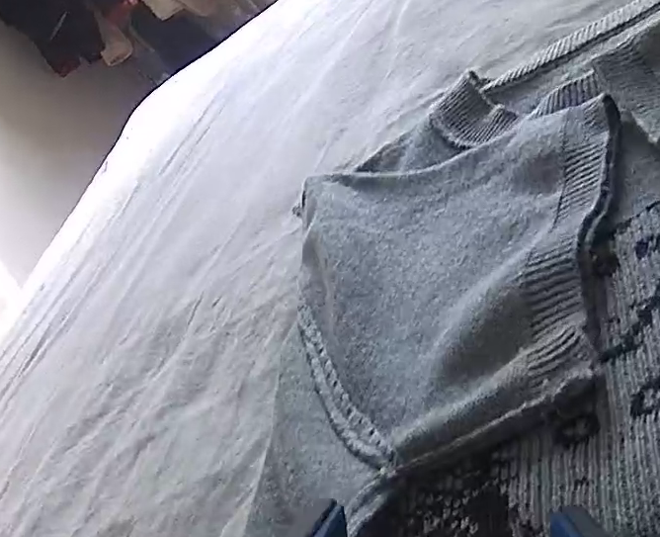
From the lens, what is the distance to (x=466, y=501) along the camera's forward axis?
0.200m

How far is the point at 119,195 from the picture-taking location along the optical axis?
4.147ft

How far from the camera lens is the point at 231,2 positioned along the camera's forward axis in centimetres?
250.4

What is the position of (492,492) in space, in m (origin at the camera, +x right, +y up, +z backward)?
(0.045, -0.063, -0.197)

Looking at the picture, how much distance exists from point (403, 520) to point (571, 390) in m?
0.061

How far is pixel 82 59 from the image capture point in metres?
2.409

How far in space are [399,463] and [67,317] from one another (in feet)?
2.614

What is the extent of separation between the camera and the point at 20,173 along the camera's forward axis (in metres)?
2.193

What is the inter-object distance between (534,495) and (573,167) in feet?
0.433

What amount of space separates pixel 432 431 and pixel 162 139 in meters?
1.182

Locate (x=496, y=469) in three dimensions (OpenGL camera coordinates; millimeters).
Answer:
(47, -58, -203)

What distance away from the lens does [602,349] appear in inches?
8.26

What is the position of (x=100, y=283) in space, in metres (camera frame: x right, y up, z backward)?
(-0.288, -0.014, -0.889)

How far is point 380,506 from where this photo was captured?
19.7 cm

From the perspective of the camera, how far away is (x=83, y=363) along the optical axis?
0.694m

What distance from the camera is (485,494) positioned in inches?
7.79

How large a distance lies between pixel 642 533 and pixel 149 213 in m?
0.855
